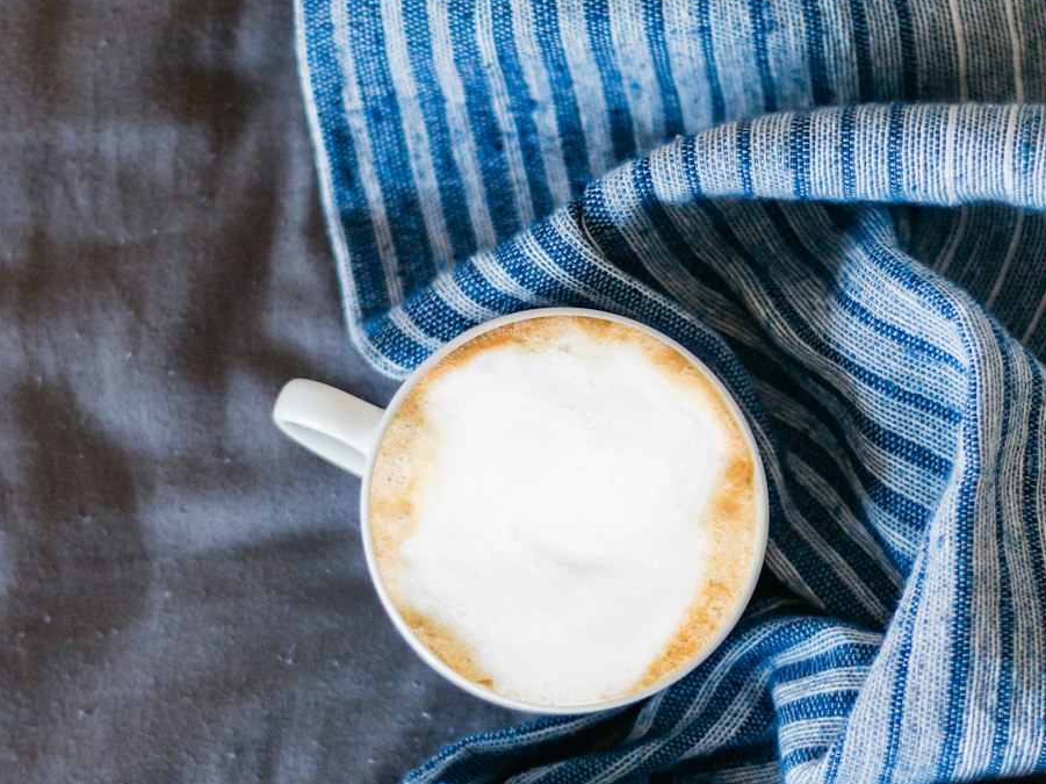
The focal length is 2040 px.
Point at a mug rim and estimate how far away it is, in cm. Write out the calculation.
Position in the image: (483, 688)
Edge pixels: (480, 322), (641, 698)
Size in the image = √((641 - 480)² + (698 - 322)²) = 409 px
True size ≈ 9.1 cm
Depth = focal length × true size / size in the image = 2040 × 9.1 / 409 = 45.4 cm
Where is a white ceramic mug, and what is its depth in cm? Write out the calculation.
Position in the image: (363, 443)
Edge pixels: (276, 401), (755, 585)
Size in the image = √((755 - 276)² + (585 - 401)²) = 513 px
True size ≈ 11.6 cm
Depth = focal length × true size / size in the image = 2040 × 11.6 / 513 = 46.1 cm
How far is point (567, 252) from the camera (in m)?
0.474
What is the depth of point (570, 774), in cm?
48.8
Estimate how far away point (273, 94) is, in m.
0.515
